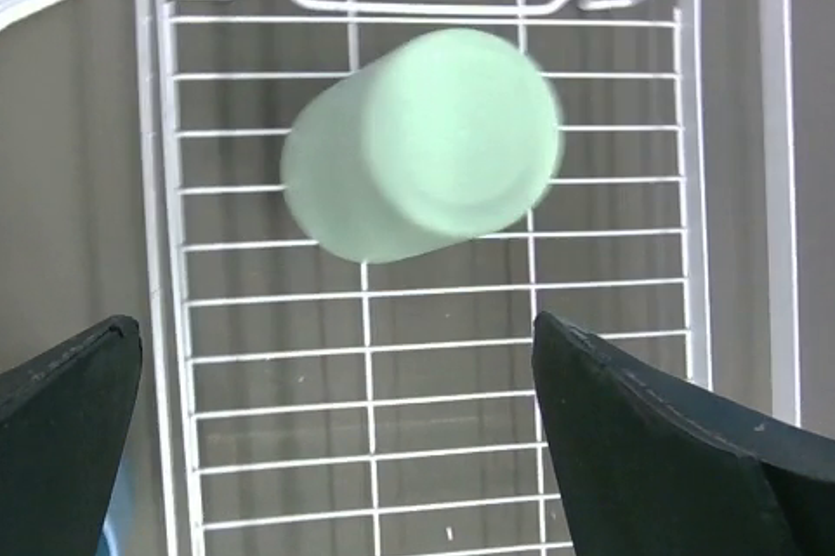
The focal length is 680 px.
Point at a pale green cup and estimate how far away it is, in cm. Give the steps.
Pixel: (433, 146)
Opposite edges: (389, 53), (452, 243)
Apparent span = sqrt((452 - 389)^2 + (243 - 53)^2) = 200 px
Physical span: about 5.7 cm
Distance from the camera = focal length * physical span / apparent span = 680 * 5.7 / 200 = 19.4 cm
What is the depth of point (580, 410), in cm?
11.7
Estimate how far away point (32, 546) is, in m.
0.10
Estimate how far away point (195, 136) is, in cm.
35.4
